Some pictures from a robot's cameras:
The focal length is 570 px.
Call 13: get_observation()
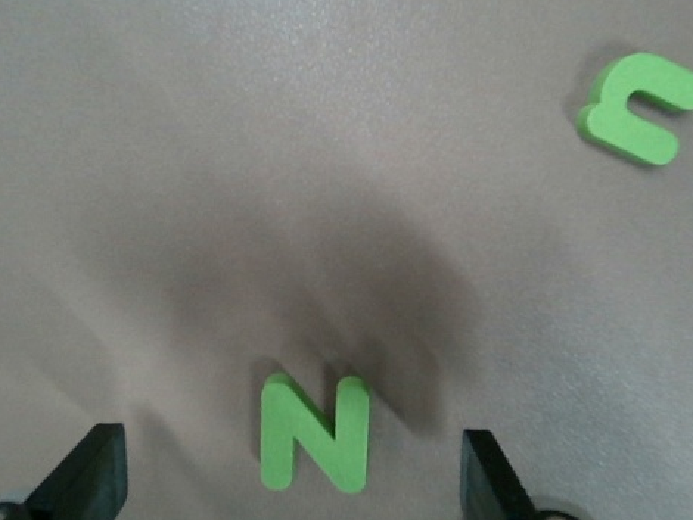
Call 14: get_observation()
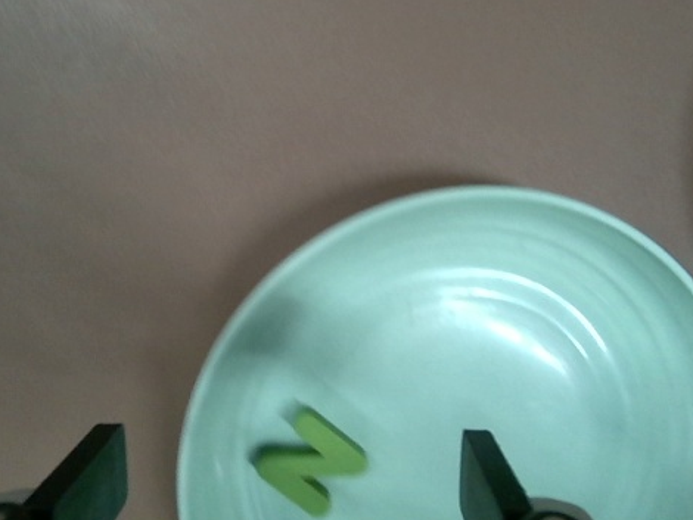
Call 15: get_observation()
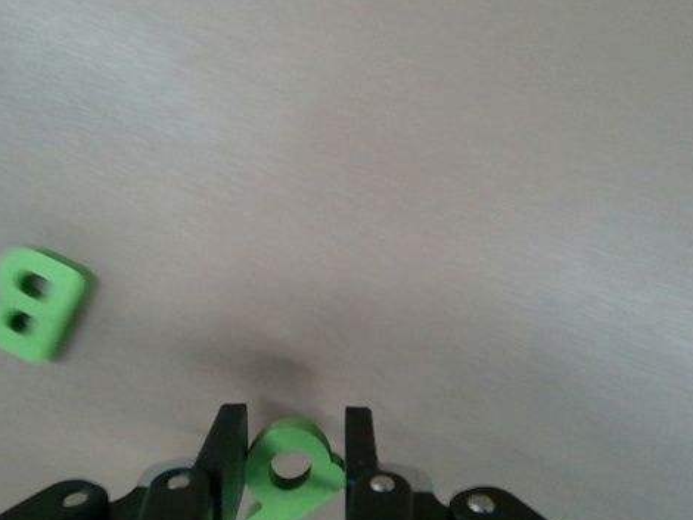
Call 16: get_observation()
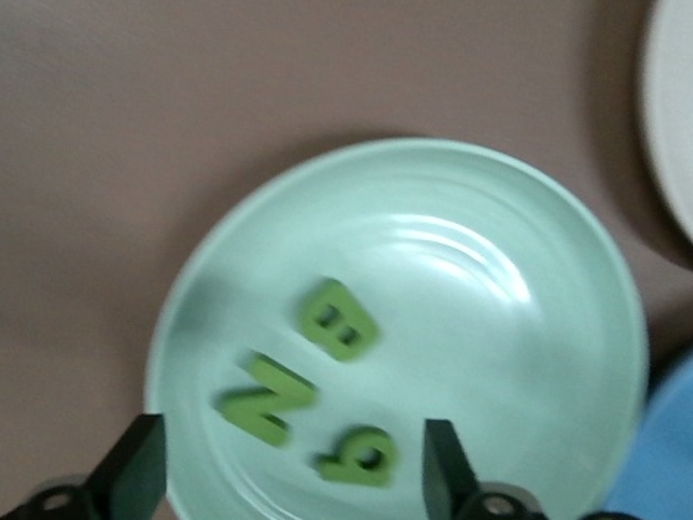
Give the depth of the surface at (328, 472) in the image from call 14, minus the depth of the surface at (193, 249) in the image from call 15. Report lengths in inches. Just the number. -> 1.2
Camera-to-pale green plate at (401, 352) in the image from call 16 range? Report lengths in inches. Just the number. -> 9.5
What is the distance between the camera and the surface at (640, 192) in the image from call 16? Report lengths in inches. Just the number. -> 10.0
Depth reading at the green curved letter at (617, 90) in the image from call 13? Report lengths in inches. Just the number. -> 5.5
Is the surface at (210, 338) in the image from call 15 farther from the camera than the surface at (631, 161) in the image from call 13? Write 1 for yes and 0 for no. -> 1
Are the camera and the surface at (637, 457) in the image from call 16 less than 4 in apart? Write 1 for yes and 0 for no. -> 0
